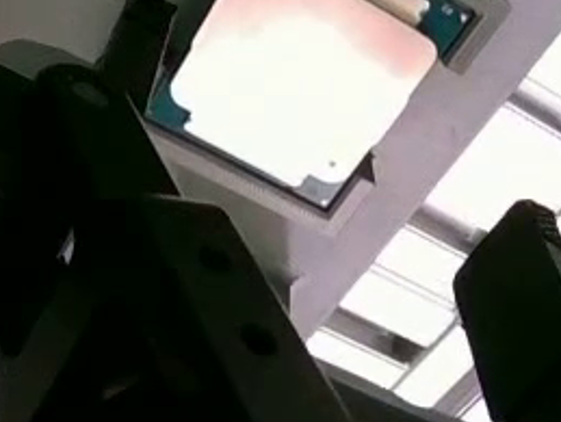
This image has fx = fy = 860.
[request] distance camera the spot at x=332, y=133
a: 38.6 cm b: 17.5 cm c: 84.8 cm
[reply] b
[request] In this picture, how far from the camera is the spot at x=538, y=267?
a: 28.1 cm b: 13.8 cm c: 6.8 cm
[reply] b
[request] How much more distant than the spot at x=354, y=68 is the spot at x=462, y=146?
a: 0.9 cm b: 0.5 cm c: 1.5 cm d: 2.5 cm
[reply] d
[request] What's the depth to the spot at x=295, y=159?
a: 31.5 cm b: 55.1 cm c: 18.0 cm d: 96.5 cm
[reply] c
